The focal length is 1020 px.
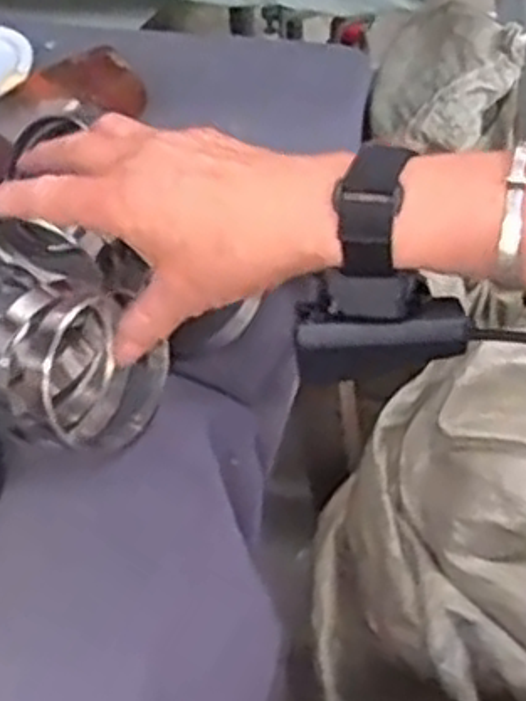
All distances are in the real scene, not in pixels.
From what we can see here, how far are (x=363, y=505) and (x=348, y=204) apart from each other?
0.302 m

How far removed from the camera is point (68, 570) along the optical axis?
0.433m

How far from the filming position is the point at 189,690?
1.354 ft

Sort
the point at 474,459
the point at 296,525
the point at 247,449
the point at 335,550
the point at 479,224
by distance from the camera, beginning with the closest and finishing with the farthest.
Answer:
the point at 479,224 → the point at 247,449 → the point at 474,459 → the point at 335,550 → the point at 296,525

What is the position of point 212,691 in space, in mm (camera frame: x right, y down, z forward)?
(-17, 128, 414)

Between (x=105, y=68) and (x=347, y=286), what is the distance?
0.929 ft

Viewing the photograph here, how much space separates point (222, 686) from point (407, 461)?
273mm

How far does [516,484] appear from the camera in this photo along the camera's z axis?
59.4 centimetres

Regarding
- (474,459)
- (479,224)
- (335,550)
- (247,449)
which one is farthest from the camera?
(335,550)

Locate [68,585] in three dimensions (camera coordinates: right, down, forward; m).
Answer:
(-0.075, 0.090, 0.429)

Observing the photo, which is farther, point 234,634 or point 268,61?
point 268,61

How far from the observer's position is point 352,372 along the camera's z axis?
41.3cm

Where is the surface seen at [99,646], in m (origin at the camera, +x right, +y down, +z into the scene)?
(-0.060, 0.110, 0.415)

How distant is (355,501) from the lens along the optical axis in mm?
662

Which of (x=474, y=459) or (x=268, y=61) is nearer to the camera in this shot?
(x=474, y=459)

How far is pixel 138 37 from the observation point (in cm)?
72.5

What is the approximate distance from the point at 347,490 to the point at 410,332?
0.305m

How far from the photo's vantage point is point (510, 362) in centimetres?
62.6

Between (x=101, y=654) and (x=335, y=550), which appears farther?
(x=335, y=550)

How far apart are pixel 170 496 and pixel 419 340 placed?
0.129m

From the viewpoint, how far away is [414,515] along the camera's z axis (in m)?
0.643

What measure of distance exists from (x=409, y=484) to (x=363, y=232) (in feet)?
0.963

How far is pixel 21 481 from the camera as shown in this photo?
0.463 metres
